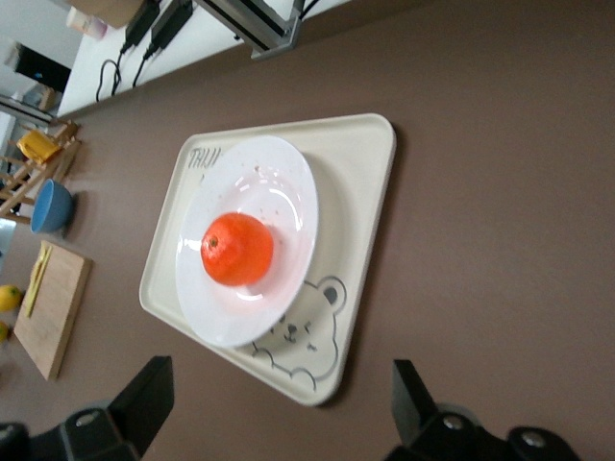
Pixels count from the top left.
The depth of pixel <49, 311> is 786 mm.
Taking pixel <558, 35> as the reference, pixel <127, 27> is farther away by 649 mm.
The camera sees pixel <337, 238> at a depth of 349 mm.
